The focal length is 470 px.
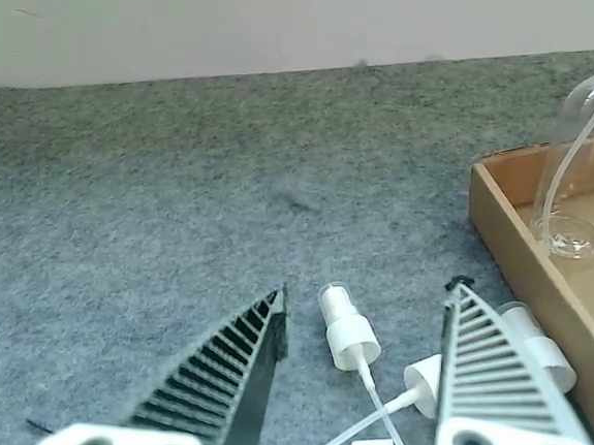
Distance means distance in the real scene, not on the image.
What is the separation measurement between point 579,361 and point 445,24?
0.314 meters

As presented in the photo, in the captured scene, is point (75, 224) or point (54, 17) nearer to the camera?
point (75, 224)

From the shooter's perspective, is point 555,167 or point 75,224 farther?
point 75,224

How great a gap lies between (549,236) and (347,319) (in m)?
0.128

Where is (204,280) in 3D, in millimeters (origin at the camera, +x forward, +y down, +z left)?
(277, 34, 55)

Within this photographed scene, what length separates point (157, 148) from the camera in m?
0.388

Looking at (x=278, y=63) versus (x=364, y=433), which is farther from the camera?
(x=278, y=63)

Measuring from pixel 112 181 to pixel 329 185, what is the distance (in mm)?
170

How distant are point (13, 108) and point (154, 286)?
12.45 inches

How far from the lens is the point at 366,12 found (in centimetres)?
40.7

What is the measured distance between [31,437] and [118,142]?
248 millimetres

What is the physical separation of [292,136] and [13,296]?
0.221 m

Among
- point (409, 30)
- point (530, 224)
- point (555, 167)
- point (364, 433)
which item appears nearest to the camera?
point (364, 433)

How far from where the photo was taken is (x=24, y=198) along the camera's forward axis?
1.191 feet

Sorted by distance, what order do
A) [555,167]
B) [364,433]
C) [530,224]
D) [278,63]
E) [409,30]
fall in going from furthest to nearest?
[278,63] → [409,30] → [530,224] → [555,167] → [364,433]

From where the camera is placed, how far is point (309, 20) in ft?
1.371

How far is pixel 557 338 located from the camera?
0.658ft

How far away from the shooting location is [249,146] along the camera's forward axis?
1.217 ft

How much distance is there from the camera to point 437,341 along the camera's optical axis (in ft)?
0.746

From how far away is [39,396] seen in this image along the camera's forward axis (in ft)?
0.781

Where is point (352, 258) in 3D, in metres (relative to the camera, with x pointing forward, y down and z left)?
(0.273, 0.021, -0.033)

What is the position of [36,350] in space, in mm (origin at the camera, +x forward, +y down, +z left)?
(259, 71, 144)

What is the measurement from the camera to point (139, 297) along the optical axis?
27.5 centimetres
